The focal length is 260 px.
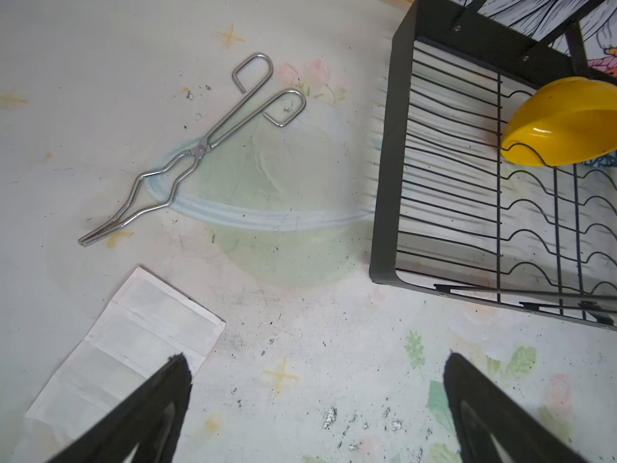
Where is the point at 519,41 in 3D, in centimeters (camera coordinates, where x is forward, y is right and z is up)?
(28.2, 24.3, 20.3)

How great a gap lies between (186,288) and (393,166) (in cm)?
21.2

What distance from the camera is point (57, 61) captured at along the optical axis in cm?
23.8

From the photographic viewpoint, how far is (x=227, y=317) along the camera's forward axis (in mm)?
239

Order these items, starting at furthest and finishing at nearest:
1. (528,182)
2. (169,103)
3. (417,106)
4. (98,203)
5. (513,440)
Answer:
(528,182)
(417,106)
(169,103)
(98,203)
(513,440)

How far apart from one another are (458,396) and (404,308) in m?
0.195

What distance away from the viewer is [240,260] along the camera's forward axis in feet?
0.813

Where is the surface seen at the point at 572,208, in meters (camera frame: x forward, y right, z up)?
(0.324, 0.344, 0.028)

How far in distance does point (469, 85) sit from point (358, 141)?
0.562 feet

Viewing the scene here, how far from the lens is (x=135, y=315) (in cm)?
22.2

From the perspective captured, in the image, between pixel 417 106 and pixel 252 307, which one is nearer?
pixel 252 307

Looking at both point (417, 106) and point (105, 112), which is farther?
point (417, 106)

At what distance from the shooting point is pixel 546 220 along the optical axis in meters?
0.306

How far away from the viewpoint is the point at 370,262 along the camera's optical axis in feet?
0.901

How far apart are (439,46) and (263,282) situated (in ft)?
1.098

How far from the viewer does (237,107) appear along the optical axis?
264 millimetres

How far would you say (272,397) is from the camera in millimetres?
238
